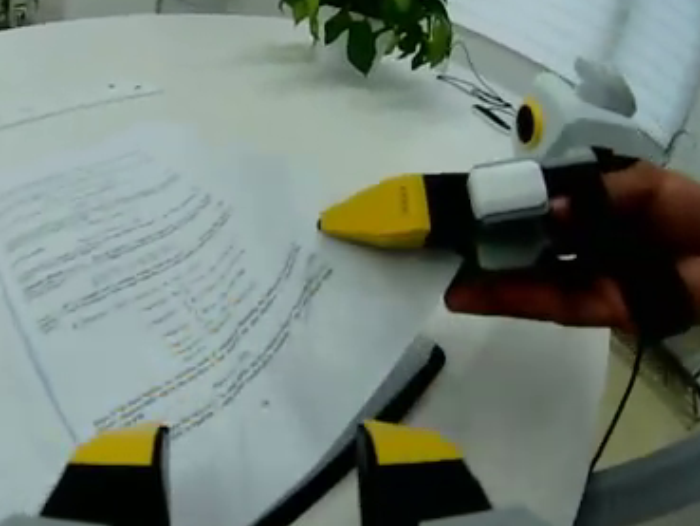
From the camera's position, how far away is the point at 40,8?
5.738 ft

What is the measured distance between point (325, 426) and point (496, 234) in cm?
11.4

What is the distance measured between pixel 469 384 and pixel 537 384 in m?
0.065

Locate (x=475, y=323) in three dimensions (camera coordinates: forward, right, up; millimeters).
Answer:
(284, 94, -44)

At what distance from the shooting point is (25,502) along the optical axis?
0.313ft

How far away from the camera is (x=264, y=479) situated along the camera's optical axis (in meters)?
0.147

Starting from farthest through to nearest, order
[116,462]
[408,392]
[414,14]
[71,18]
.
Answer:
[71,18] → [414,14] → [408,392] → [116,462]

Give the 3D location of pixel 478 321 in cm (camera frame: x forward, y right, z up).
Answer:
(28.7, 9.8, -4.4)

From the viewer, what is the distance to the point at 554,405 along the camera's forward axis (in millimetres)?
248

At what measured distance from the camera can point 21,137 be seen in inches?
10.57

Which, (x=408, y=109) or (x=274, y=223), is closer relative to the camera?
(x=274, y=223)

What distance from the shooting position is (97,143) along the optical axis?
11.75 inches

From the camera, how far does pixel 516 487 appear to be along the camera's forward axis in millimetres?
190

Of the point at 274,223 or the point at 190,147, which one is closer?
the point at 274,223

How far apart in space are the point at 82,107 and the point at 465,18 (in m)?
2.231

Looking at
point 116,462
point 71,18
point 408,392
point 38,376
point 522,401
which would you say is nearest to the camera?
point 116,462

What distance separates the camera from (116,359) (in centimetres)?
16.0

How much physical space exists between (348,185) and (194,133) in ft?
0.529

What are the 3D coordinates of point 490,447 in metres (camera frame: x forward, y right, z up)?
(0.207, 0.086, -0.105)

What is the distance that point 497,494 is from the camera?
0.184m

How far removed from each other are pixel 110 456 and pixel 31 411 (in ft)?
0.300

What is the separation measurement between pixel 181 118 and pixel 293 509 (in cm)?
38.5

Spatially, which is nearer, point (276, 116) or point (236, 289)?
point (236, 289)
